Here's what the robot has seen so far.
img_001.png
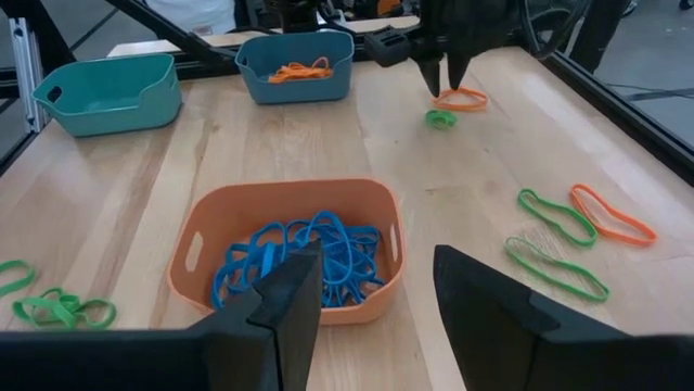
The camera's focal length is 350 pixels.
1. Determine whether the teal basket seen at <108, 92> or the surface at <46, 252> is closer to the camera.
The surface at <46, 252> is the nearer one.
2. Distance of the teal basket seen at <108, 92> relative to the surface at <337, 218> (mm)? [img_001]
425 millimeters
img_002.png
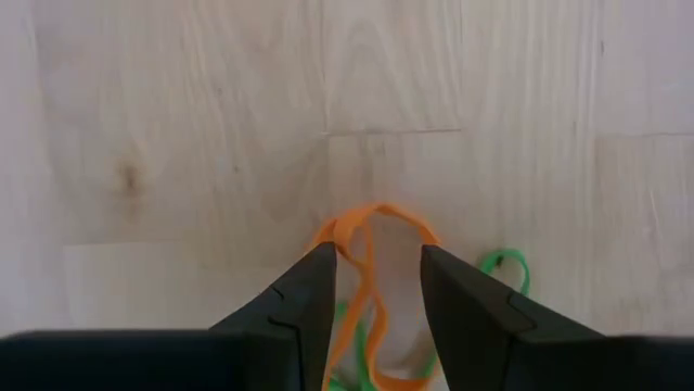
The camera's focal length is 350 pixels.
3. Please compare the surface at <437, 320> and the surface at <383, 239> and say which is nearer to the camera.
The surface at <437, 320> is closer to the camera.
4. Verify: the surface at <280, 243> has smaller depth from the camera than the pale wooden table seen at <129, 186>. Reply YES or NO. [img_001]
YES.
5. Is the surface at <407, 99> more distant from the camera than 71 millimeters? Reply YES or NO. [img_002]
YES.
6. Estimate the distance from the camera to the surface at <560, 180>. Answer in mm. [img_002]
Somewhere near 122 millimeters.
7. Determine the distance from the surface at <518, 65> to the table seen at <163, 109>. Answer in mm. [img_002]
Around 120 millimeters.
